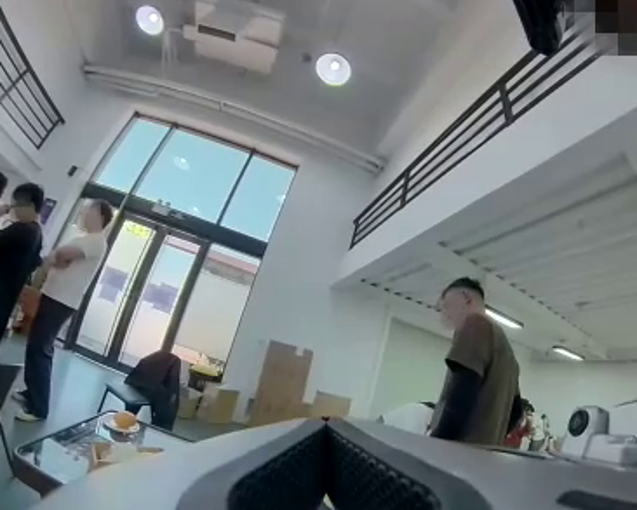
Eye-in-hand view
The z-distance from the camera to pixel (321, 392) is 3.6 meters.
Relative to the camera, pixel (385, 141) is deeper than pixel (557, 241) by 2.6 meters.
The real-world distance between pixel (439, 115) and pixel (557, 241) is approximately 2.3 meters.
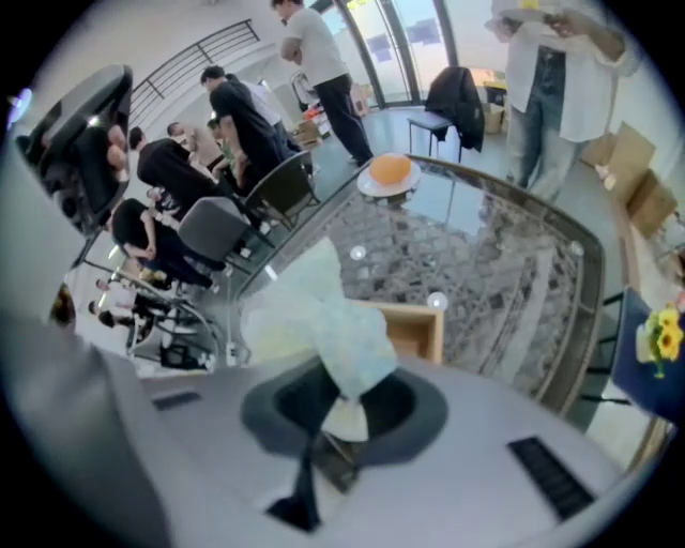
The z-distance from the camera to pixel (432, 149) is 1.4 meters.
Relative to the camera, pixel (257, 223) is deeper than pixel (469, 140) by 1.0 meters.
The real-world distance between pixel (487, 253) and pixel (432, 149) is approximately 1.8 meters.
